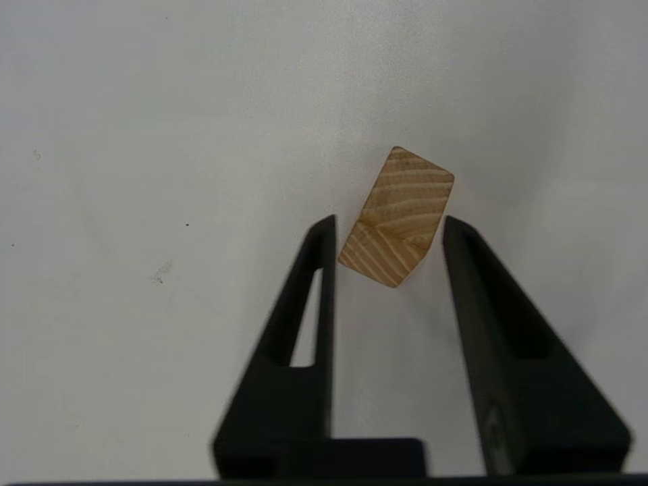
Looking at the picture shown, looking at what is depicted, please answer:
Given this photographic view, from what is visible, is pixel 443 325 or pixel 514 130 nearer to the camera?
pixel 514 130

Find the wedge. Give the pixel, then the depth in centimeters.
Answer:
[397, 216], 14.0 centimeters

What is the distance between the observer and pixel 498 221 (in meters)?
0.15

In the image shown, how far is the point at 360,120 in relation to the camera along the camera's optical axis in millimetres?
153

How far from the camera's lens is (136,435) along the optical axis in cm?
20.5

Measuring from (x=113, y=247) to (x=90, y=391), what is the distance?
0.07 meters

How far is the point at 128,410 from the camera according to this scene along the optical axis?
7.93 inches

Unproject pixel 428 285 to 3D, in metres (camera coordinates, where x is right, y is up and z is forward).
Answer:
(0.040, -0.016, 0.163)

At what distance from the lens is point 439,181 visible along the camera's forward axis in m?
0.15

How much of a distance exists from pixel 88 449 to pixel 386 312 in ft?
0.52

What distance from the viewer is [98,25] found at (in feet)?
0.53

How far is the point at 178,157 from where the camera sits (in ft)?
0.55

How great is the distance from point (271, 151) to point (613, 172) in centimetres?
12.1

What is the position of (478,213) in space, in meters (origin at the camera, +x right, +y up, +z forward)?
(0.056, 0.011, 0.153)

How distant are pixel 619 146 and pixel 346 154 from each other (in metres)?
0.09

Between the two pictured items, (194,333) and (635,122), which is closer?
(635,122)

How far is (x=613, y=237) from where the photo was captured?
146 mm
